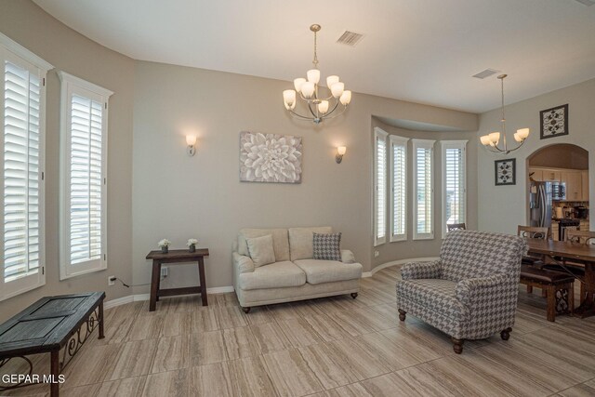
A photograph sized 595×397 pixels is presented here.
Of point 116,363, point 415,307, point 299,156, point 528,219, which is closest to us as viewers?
point 116,363

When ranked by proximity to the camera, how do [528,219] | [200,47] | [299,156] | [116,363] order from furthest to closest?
[528,219], [299,156], [200,47], [116,363]

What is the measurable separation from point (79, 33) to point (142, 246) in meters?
2.72

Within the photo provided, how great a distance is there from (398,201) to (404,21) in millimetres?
3630

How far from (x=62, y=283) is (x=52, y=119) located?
5.90 ft

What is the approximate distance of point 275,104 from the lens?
4.38m

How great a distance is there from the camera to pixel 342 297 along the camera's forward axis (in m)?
3.97

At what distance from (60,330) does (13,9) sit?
9.38 ft

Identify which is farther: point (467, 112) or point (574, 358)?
point (467, 112)

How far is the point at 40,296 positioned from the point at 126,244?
1.06m

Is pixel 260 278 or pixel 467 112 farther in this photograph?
pixel 467 112

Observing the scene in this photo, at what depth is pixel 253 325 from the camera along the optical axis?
305 centimetres

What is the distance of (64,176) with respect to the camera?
9.92 ft

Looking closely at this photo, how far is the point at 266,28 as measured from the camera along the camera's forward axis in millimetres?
3084

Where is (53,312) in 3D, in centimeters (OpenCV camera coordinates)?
(-201, 94, 224)

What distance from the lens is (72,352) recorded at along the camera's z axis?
8.00 ft

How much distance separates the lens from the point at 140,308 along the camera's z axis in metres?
3.52

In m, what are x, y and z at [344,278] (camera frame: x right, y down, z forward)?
(0.64, 1.09, 3.71)

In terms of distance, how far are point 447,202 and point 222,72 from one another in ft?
17.6

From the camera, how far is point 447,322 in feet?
8.24

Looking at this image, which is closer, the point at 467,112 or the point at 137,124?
the point at 137,124

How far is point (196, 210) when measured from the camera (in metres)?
4.00

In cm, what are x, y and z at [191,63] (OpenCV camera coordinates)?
(-152, -194, 391)
